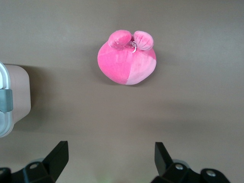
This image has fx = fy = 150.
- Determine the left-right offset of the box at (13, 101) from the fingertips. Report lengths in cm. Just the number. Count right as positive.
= -31.9
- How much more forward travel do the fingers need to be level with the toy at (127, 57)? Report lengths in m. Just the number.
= 0.253
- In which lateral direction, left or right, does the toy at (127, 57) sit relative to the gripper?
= right
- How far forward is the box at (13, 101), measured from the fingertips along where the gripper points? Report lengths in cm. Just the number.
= 28.5
